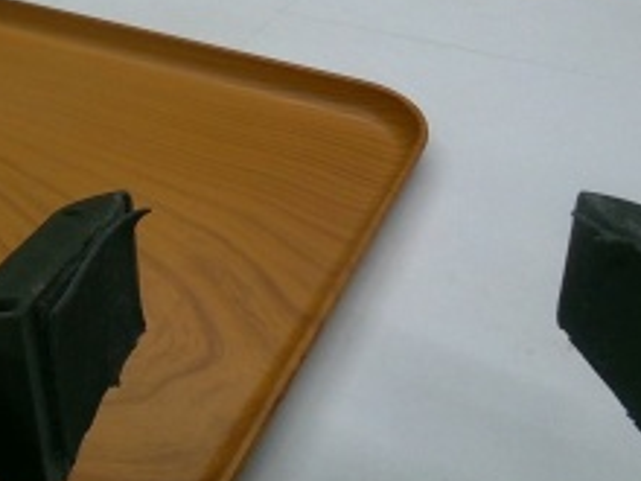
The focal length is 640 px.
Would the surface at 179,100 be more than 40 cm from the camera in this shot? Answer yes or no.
no
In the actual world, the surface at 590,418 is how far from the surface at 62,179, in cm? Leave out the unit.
17.1
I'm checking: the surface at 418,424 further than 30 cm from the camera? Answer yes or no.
no
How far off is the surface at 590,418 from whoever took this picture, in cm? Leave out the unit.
15.6
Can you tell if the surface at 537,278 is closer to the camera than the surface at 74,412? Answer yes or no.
no
